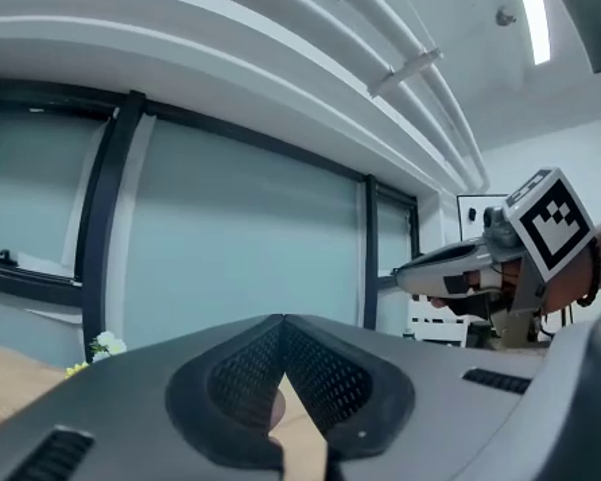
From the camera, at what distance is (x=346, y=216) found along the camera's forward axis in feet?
4.90

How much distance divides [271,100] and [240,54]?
26.5 centimetres

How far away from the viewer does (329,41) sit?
1.934 feet

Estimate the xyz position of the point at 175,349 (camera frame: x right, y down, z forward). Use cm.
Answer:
(-4.6, 4.2, 6.5)

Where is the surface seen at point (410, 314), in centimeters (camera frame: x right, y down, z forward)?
(68.5, 47.5, 118.0)

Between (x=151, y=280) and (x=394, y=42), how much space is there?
1.43 m

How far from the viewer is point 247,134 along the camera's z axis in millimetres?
958

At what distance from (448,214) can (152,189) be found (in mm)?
2717

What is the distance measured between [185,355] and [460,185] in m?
3.00

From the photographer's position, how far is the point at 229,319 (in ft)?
3.12

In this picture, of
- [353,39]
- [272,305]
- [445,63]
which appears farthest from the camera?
[445,63]

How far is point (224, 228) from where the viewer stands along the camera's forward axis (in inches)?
37.33

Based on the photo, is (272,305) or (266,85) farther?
(272,305)

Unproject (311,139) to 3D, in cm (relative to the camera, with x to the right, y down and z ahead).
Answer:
(7.0, -57.1, 105.7)

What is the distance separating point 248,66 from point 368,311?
67.74 inches

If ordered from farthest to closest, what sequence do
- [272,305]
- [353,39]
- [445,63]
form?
[445,63] → [272,305] → [353,39]

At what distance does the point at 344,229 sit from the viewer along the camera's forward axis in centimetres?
146.8

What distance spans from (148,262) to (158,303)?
189 mm

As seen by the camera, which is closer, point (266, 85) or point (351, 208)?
point (266, 85)

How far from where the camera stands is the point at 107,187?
55.7cm

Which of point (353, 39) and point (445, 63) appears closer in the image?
point (353, 39)

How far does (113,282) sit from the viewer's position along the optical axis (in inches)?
25.39

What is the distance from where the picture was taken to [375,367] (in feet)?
0.20
